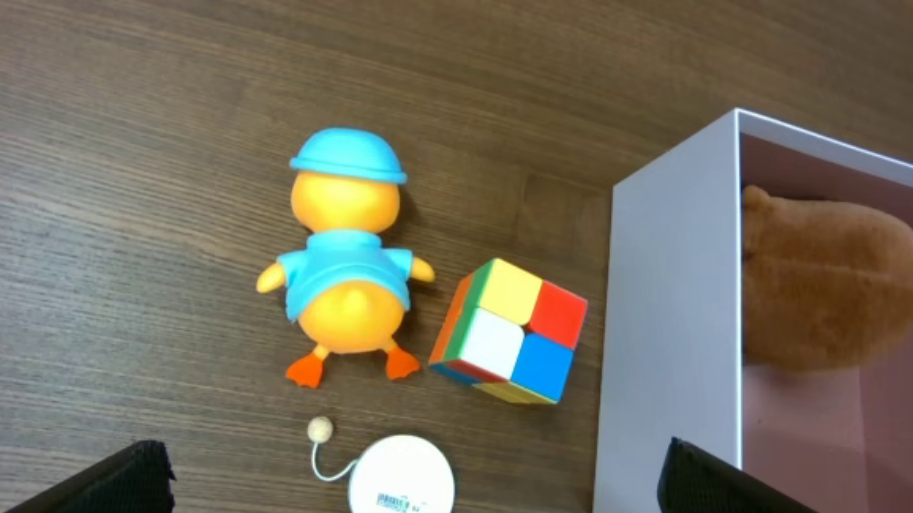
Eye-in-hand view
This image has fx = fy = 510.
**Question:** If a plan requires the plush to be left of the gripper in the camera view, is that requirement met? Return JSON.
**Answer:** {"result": "no"}

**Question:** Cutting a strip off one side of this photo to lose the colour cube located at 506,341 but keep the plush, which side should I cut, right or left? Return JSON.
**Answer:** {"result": "left"}

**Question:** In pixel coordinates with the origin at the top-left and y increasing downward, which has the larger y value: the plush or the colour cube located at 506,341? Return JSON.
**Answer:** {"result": "the colour cube"}

